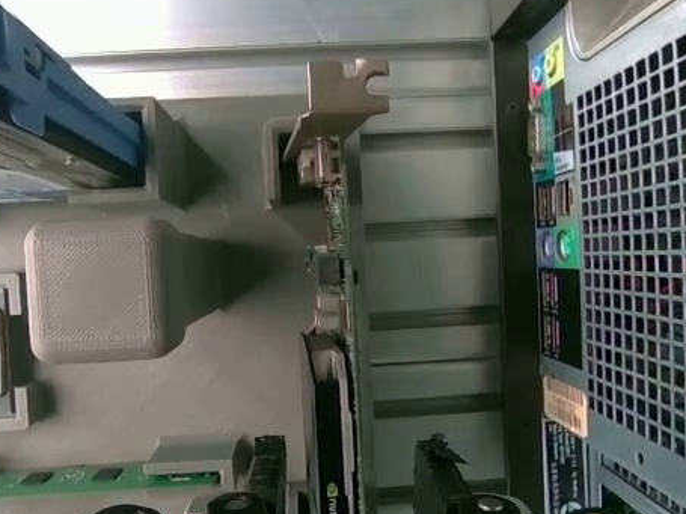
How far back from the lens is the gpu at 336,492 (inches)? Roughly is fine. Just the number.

7

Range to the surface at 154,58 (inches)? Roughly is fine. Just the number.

10

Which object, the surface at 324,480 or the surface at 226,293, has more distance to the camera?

surface at 226,293

